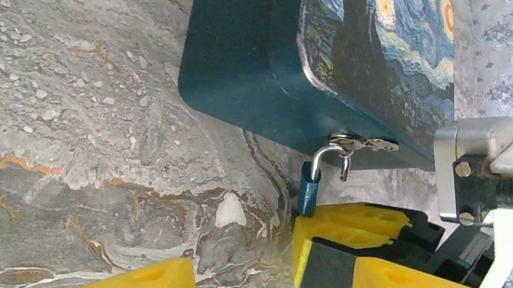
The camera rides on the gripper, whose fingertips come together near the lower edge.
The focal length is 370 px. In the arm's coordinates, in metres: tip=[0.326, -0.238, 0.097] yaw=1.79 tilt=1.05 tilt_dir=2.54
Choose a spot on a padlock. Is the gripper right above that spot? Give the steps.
Padlock: pixel (309, 191)
Going straight down, the gripper lands at: (110, 249)
Gap right in the image ≈ 0.097 m
Gap up in the image ≈ 0.026 m
Image right, in the arm's axes = (cos(yaw), sin(yaw)) = (cos(1.79), sin(1.79)) = (-0.217, 0.976)
Image up, in the arm's axes = (-sin(yaw), cos(yaw)) = (-0.976, -0.217)
Move = gap right × image right + gap up × image up = 0.097 × (-0.217, 0.976) + 0.026 × (-0.976, -0.217) = (-0.046, 0.089) m
Goal = tip + move = (0.326, -0.238) + (-0.046, 0.089) = (0.280, -0.149) m
Length of the move = √((-0.046)² + 0.089²) = 0.100 m
Lined up (within 0.02 m)? 0.100 ≥ 0.02, so no
